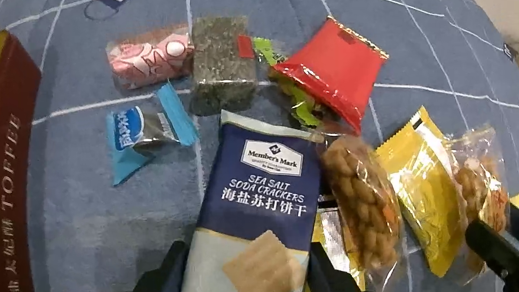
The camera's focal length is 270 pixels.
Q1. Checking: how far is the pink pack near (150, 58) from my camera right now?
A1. 129 millimeters

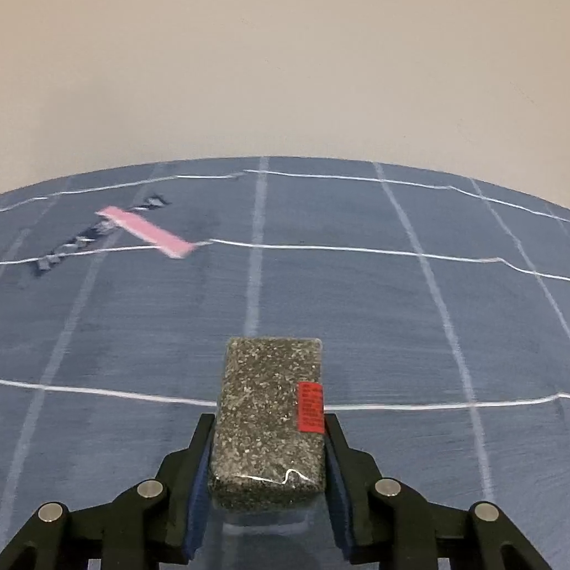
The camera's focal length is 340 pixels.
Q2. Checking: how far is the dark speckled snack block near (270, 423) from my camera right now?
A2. 102 millimeters

